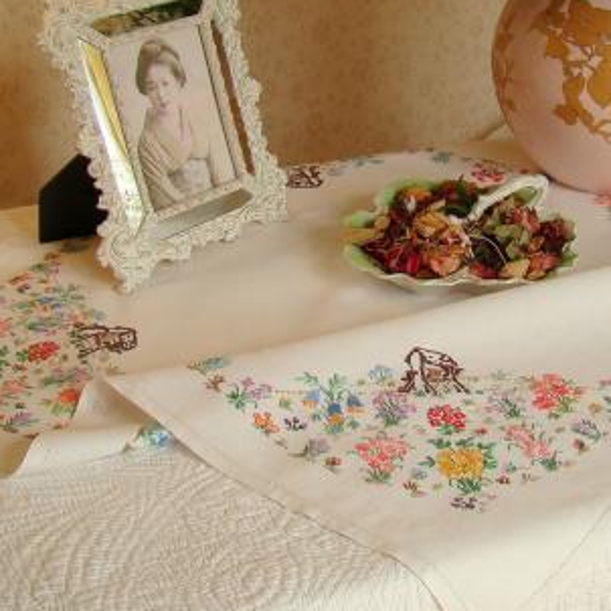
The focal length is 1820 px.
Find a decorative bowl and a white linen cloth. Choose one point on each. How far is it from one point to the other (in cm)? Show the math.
Decorative bowl: pixel (464, 274), depth ~ 155.6 cm
White linen cloth: pixel (363, 387), depth ~ 145.8 cm
Gap across the image ~ 12.0 cm
Depth gap = 155.6 - 145.8 = 9.8 cm
Total distance = sqrt(gap across the image**2 + depth gap**2) = sqrt(12.0**2 + 9.8**2) = 15.5 cm
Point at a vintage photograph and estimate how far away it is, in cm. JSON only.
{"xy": [166, 118], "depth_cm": 160.4}
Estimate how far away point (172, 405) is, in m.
1.40
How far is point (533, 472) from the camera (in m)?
1.37
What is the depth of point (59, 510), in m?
1.32
